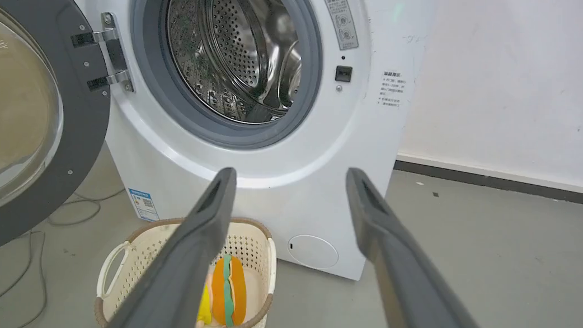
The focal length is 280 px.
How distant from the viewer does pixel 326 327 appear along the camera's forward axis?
56.9 cm

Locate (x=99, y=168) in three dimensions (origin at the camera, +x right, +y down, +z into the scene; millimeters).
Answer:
(-723, 18, 1001)

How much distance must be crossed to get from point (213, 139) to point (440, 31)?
673 mm

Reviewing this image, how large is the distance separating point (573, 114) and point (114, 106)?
3.887 ft

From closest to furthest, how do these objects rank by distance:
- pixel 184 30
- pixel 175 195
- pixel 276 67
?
1. pixel 175 195
2. pixel 184 30
3. pixel 276 67

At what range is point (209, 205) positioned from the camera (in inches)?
3.66

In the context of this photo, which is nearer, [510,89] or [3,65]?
[3,65]

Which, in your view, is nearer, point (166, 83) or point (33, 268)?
point (166, 83)

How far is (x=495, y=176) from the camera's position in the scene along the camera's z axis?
0.91 metres

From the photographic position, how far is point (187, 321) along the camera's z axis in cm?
6.5

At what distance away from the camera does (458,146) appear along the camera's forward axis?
0.90m

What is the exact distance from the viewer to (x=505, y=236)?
775 millimetres

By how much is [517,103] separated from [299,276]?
0.79 m

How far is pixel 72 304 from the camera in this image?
23.14 inches

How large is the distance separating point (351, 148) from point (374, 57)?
141 mm

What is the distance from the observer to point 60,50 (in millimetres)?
401

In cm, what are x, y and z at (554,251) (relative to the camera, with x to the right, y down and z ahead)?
(71.9, 24.0, 73.1)
